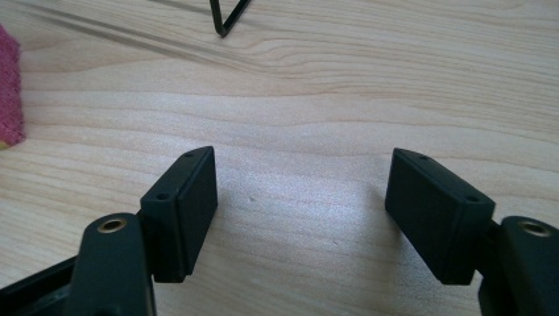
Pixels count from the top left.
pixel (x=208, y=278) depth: 9 cm.
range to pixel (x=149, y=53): 14 cm.
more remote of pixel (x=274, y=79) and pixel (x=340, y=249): Pixel (x=274, y=79).
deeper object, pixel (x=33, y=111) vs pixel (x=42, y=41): Pixel (x=42, y=41).
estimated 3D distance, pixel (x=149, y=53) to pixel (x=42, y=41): 6 cm.
